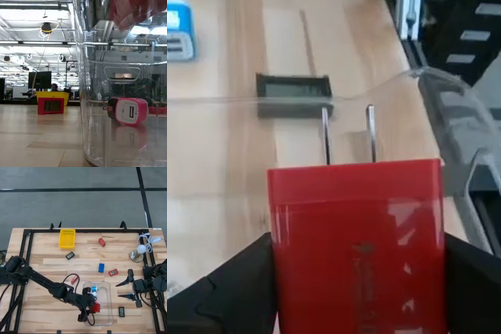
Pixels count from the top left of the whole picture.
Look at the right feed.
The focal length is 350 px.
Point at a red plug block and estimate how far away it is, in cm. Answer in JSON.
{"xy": [358, 264], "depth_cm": 8.8}
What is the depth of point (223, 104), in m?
0.29
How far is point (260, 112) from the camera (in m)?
0.29
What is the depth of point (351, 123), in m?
0.30
